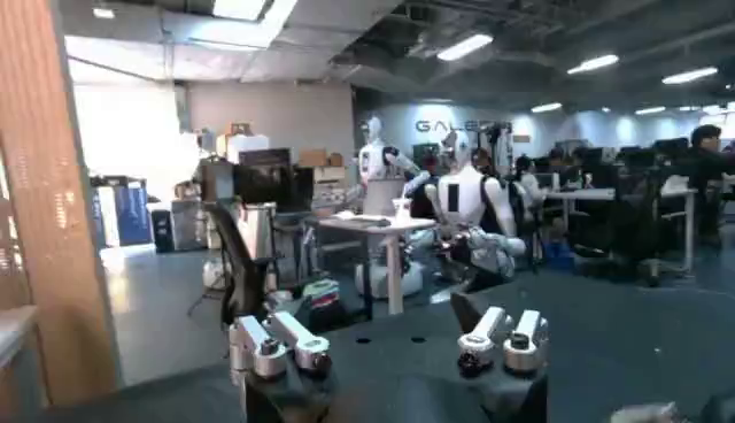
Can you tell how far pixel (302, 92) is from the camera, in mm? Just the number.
6077
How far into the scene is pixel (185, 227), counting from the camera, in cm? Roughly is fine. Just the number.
580
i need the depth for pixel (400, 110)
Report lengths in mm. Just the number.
5979
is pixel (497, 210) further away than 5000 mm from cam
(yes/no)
no
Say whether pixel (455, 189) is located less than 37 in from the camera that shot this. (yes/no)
no
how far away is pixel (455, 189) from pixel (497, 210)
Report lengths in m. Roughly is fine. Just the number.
0.29
